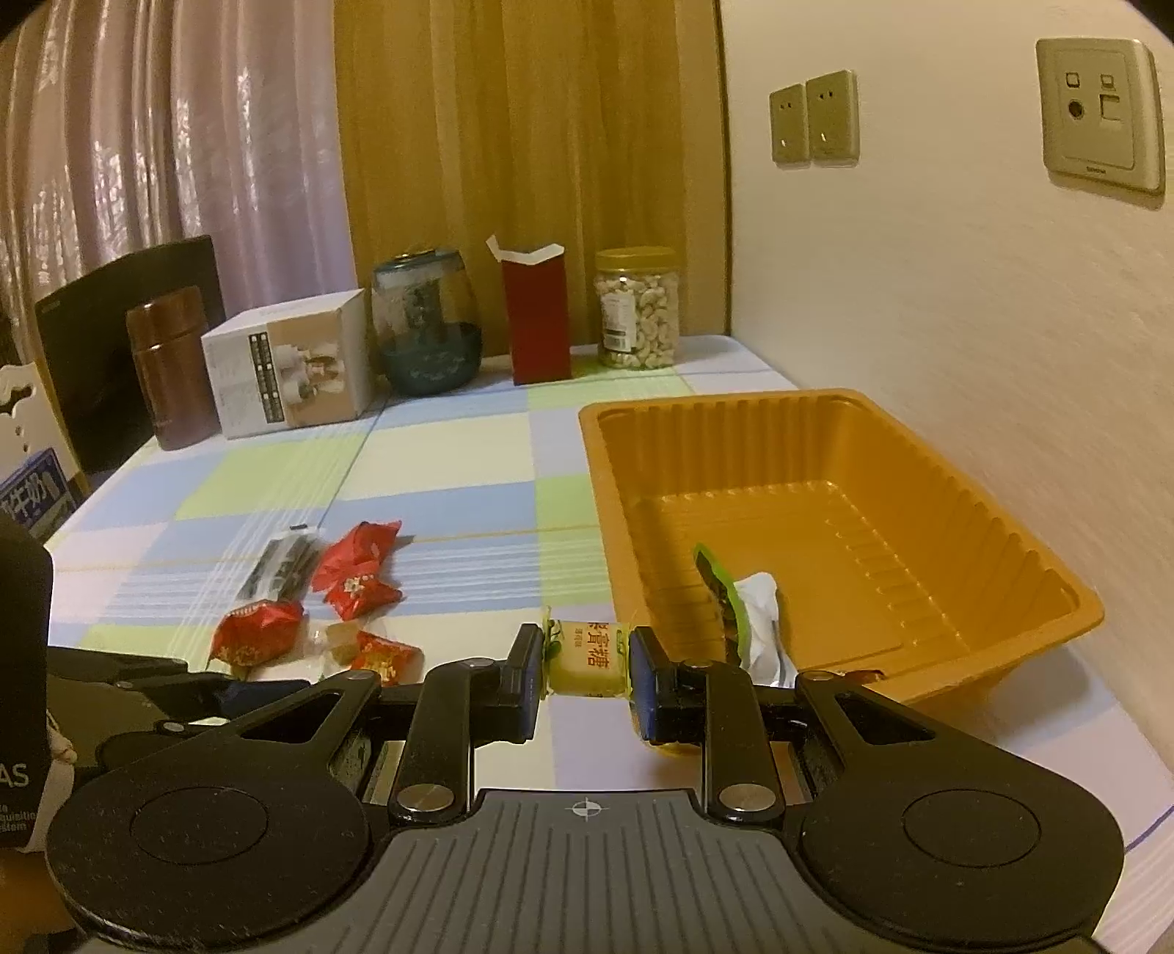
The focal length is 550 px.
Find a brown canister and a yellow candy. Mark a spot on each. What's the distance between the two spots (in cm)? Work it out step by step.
Brown canister: at (166, 368), depth ≈ 51.8 cm
Yellow candy: at (588, 657), depth ≈ 13.5 cm
Difference in the image plane ≈ 55.9 cm
Depth difference = 51.8 − 13.5 = 38.3 cm
Straight-line distance = √(difference in the image plane² + depth difference²) = √(55.9² + 38.3²) = 67.8 cm
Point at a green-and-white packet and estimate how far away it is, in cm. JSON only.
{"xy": [742, 610], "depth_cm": 24.1}
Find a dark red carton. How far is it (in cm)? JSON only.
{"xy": [536, 316], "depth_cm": 57.6}
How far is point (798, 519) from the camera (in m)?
0.354
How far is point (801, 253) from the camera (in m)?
0.507
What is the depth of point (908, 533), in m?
0.300
